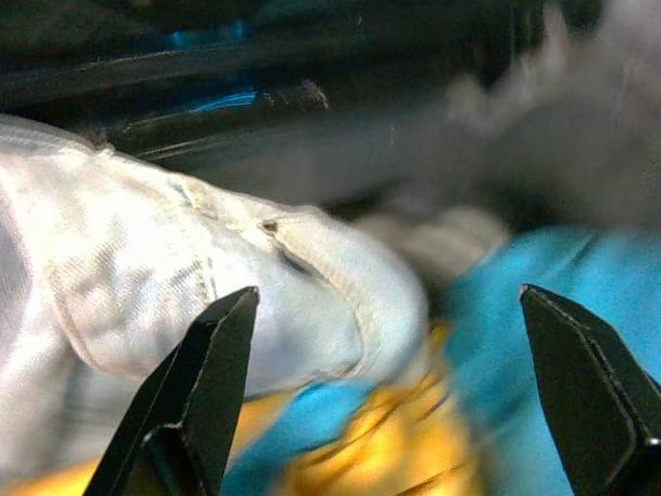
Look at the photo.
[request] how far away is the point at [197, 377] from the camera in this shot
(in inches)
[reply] 3.0 in
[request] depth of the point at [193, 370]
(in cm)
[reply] 7.7 cm
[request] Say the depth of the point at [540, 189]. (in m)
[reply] 0.253 m
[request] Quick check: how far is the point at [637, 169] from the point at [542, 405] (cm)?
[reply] 18.4 cm
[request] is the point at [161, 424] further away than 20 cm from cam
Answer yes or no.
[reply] no
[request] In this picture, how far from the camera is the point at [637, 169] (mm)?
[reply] 226 mm
